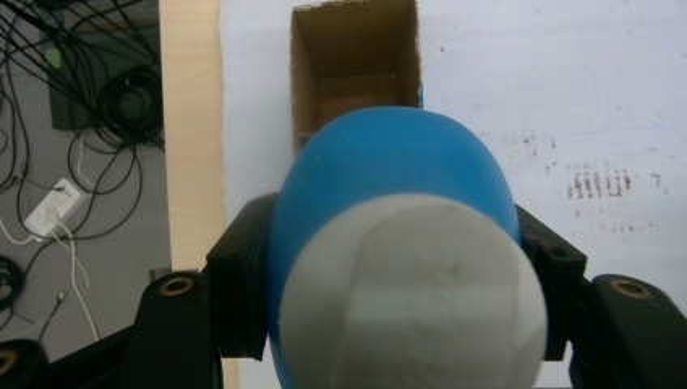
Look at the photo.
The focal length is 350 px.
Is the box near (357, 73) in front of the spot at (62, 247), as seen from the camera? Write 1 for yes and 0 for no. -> 1
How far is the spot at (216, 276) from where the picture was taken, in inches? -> Around 2.8 in.
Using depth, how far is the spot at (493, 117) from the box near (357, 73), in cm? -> Around 17.2 cm.
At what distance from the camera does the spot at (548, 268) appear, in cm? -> Around 7.3 cm.
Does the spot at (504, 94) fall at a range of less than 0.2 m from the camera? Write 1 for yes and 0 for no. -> 0
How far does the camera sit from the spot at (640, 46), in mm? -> Around 409 mm.
